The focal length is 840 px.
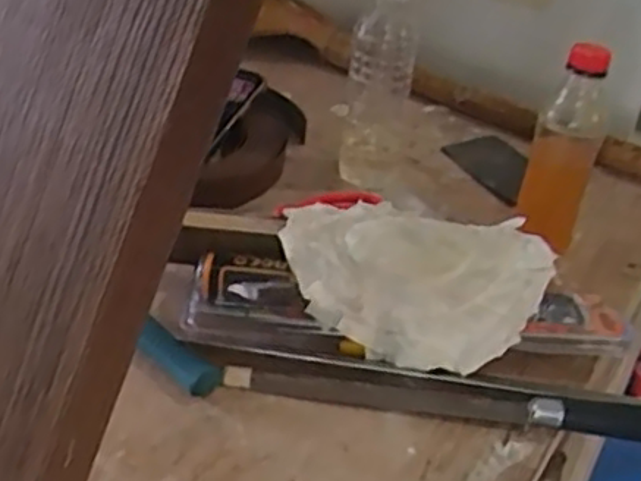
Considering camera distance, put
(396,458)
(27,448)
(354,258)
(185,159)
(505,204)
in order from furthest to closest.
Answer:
(505,204), (354,258), (396,458), (27,448), (185,159)

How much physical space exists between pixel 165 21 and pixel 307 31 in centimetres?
74.2

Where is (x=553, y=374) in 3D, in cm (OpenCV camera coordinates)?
(16.3, 9.4, 58.5)

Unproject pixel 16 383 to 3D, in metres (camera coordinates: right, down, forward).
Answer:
(-0.085, 0.040, 0.240)

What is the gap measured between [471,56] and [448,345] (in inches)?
21.02

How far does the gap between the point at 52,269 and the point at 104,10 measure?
0.07 m

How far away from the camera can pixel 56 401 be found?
9.15 inches

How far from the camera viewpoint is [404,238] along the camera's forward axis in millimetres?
584

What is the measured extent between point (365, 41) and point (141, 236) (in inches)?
20.69

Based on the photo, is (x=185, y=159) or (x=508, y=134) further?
(x=508, y=134)

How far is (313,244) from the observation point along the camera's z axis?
579 millimetres

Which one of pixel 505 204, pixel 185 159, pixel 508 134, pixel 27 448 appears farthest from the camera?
pixel 508 134

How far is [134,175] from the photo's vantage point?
223mm

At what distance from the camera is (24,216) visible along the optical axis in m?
0.24

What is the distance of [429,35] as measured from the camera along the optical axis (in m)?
1.02

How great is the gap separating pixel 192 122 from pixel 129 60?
1.17 inches

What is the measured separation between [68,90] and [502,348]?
393 millimetres

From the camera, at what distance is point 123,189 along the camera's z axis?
0.23 meters

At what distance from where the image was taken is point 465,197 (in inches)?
30.03

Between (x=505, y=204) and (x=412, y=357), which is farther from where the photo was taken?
(x=505, y=204)

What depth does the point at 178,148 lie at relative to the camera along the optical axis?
0.706 feet

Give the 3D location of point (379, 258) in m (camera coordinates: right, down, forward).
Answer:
(0.040, 0.012, 0.568)

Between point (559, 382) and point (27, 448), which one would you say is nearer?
point (27, 448)
